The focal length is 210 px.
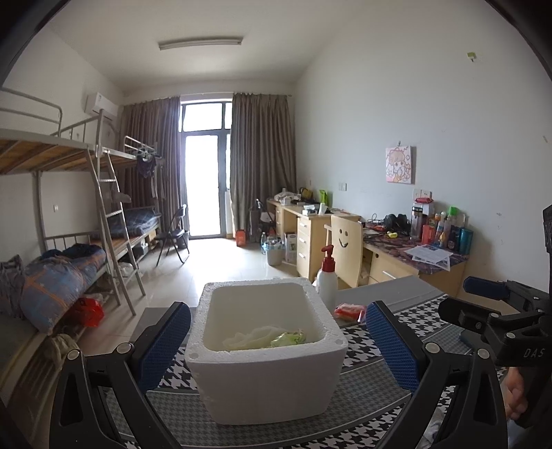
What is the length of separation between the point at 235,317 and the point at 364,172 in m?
2.001

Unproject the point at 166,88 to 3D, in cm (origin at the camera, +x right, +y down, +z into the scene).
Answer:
(-205.2, -279.3, 276.8)

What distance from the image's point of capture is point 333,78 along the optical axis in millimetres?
2069

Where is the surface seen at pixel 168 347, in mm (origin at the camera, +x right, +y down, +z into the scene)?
(-50, 49, 79)

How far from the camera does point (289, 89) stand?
3375mm

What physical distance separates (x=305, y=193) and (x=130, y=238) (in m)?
2.560

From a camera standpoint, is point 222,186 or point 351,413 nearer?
point 351,413

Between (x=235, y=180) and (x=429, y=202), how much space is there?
3.125 m

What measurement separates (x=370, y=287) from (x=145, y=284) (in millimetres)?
2343

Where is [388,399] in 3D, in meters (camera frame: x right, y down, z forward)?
(0.186, 0.265, 0.246)

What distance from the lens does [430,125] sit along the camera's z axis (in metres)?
1.041

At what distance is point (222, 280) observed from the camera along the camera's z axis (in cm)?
231.5

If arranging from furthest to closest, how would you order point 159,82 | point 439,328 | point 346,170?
point 159,82 → point 346,170 → point 439,328

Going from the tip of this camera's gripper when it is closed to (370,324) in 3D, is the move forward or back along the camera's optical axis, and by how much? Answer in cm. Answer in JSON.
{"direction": "back", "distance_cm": 3.0}

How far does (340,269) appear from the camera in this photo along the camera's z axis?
142.9 cm

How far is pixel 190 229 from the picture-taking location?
12.427ft

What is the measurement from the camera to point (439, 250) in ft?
3.122

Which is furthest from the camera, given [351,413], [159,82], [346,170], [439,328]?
[159,82]

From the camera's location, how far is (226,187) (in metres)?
3.751

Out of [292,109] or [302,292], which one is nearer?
[302,292]

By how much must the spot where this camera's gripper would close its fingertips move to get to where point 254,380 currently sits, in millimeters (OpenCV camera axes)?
(-24, 112, 58)

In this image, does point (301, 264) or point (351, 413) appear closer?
point (351, 413)

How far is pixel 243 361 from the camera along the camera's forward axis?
18.0 centimetres

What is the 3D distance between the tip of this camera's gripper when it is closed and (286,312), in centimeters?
23.0

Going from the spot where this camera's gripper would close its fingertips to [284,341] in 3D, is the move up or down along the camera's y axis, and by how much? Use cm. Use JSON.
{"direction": "down", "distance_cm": 8.0}

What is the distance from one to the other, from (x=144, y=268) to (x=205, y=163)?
2.152 metres

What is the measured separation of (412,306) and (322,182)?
8.322ft
